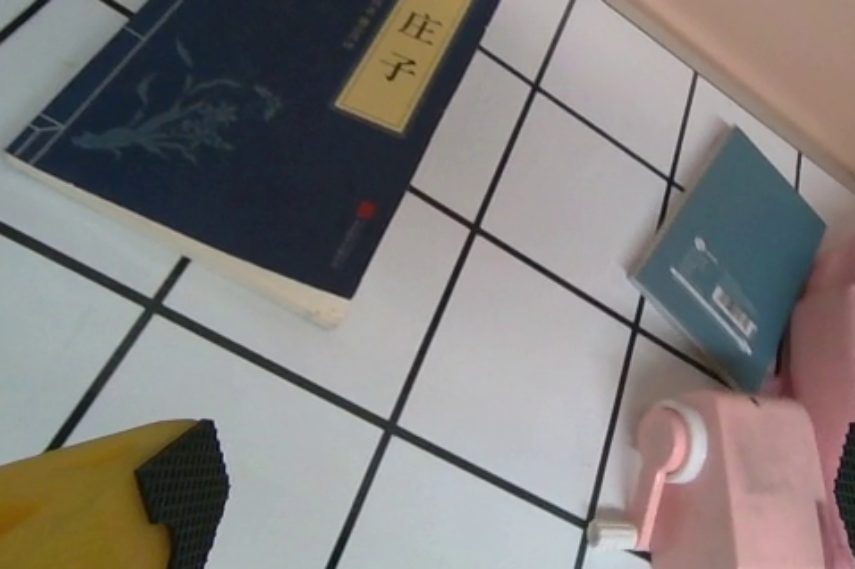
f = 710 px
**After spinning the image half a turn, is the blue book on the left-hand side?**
No

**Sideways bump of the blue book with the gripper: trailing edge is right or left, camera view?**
Right

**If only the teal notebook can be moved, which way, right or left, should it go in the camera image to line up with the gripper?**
Left

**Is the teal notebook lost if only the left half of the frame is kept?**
Yes

